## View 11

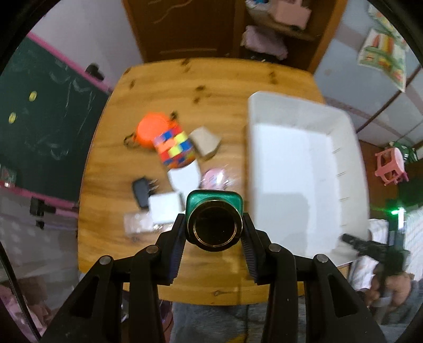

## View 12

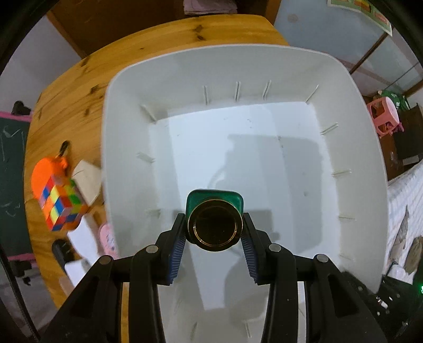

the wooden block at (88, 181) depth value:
15.8 centimeters
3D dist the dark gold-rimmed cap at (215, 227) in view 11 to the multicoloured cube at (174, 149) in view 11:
20.0 centimeters
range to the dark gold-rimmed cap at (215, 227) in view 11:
9.9 centimeters
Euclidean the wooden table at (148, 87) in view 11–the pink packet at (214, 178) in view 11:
33.1 centimeters
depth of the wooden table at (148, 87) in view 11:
38.8 centimeters
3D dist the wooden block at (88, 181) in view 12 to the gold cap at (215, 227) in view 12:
16.7 centimeters
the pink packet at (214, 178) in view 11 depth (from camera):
29.3 centimeters
